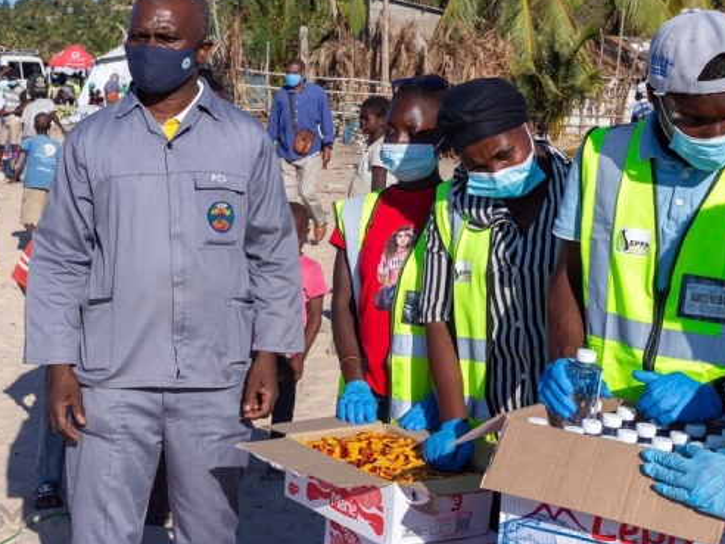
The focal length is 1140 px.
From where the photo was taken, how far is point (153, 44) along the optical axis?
3.30m

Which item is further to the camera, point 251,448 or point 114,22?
point 114,22

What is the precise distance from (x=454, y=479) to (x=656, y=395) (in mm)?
582

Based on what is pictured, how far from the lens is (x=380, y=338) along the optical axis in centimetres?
377

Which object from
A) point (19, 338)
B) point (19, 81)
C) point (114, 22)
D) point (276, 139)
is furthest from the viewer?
point (114, 22)

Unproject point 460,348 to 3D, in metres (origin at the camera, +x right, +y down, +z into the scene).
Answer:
(0.29, 0.23, 3.36)

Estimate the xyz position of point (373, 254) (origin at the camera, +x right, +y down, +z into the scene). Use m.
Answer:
(0.04, -0.06, 3.79)

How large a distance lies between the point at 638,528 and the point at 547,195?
4.13ft

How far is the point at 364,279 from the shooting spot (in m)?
3.82

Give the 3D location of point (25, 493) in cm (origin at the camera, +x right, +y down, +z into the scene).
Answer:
(-168, 110, 577)

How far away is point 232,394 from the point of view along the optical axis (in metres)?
3.44

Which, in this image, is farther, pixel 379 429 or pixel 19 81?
pixel 19 81

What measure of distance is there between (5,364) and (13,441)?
1.89 metres

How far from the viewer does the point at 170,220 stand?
10.8 feet

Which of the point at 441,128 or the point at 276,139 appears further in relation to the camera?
the point at 276,139

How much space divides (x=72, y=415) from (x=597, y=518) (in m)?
1.64

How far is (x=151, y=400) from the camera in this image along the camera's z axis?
11.0 ft

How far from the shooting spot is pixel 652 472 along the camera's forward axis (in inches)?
87.9

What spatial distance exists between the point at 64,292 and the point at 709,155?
5.99ft

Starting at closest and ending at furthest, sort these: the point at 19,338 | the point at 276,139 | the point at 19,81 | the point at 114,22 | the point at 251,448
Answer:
the point at 251,448, the point at 19,338, the point at 276,139, the point at 19,81, the point at 114,22

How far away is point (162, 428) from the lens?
340 cm

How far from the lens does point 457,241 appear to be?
333 cm

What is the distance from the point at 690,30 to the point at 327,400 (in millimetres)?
4833
